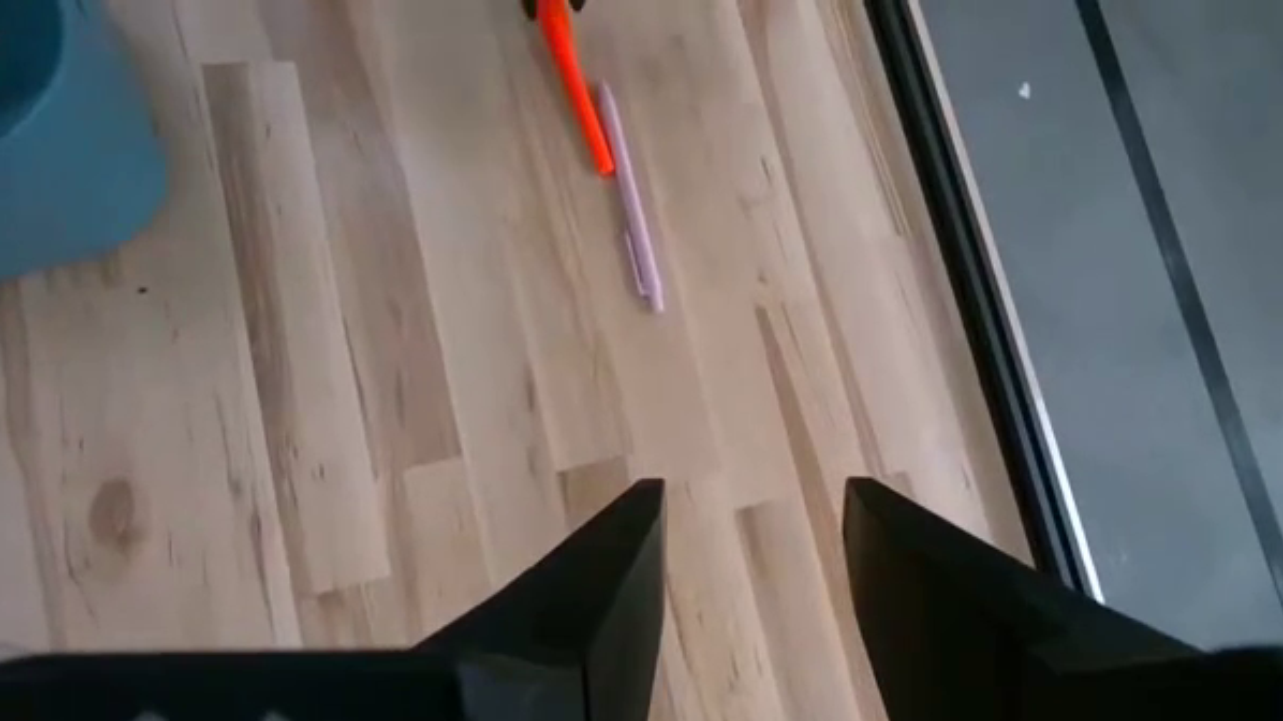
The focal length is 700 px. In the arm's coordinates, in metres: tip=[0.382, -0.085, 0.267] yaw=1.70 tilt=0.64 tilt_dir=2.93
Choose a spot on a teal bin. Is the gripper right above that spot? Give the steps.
Teal bin: at (80, 159)
Spot straight below the gripper: (588, 539)
Error right in the image: about -0.214 m
Error up in the image: about 0.141 m
Image right, in the arm's axes = (cos(yaw), sin(yaw)) = (cos(1.70), sin(1.70)) = (-0.129, 0.992)
Image up, in the arm's axes = (-sin(yaw), cos(yaw)) = (-0.992, -0.129)
Move = error right * image right + error up * image up = -0.214 * (-0.129, 0.992) + 0.141 * (-0.992, -0.129) = (-0.112, -0.230) m
New position = tip + move = (0.382, -0.085) + (-0.112, -0.230) = (0.270, -0.315) m
Distance to move = sqrt((-0.112)^2 + (-0.230)^2) = 0.256 m
Lined up (within 0.02 m)? 0.256 >= 0.02, so no
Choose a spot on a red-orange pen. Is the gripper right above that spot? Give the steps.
Red-orange pen: at (567, 61)
Spot straight below the gripper: (588, 539)
Error right in the image: about -0.027 m
Error up in the image: about 0.277 m
Image right, in the arm's axes = (cos(yaw), sin(yaw)) = (cos(1.70), sin(1.70)) = (-0.129, 0.992)
Image up, in the arm's axes = (-sin(yaw), cos(yaw)) = (-0.992, -0.129)
Move = error right * image right + error up * image up = -0.027 * (-0.129, 0.992) + 0.277 * (-0.992, -0.129) = (-0.271, -0.063) m
New position = tip + move = (0.382, -0.085) + (-0.271, -0.063) = (0.111, -0.148) m
Distance to move = sqrt((-0.271)^2 + (-0.063)^2) = 0.278 m
Lined up (within 0.02 m)? 0.278 >= 0.02, so no
